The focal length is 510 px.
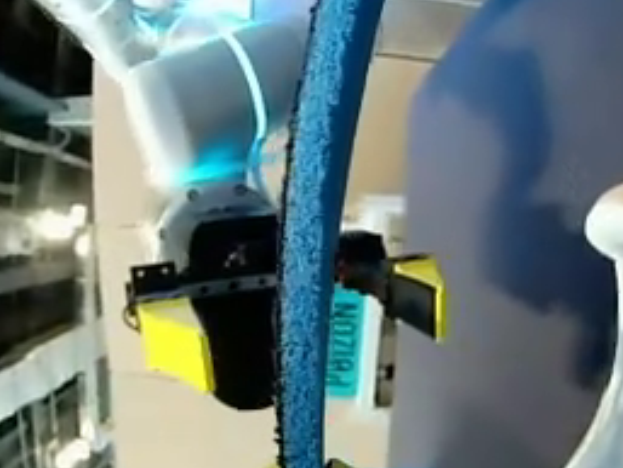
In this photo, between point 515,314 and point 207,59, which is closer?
point 207,59

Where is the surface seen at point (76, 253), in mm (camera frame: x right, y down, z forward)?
(-3166, 228, 6406)

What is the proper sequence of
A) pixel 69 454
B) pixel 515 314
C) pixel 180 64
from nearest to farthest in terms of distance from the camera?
pixel 180 64 → pixel 515 314 → pixel 69 454

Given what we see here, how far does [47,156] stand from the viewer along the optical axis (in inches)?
239.13

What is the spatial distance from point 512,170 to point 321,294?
492mm

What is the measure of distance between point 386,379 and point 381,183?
2.758 feet

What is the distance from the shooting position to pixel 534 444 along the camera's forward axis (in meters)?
0.401

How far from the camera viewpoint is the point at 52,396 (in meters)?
6.115

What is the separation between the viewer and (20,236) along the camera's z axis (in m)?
5.588

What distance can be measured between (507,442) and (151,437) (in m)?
2.372

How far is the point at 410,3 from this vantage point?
211.5 cm

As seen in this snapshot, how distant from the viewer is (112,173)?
2173 mm

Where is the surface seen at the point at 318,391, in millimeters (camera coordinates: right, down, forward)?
(1, 22, 70)

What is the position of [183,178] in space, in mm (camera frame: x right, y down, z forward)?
(-99, -44, 388)

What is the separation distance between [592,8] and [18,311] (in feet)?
22.156

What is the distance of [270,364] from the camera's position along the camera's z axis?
28.3 cm

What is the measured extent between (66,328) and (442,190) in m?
6.701

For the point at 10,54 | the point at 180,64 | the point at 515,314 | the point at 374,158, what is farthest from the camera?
the point at 10,54

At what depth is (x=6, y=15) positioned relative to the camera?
14.551 ft

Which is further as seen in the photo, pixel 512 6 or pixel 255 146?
pixel 512 6

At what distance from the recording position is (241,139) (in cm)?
39.4

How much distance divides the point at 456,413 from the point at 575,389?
0.950 ft

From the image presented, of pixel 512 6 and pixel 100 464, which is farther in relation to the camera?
pixel 100 464
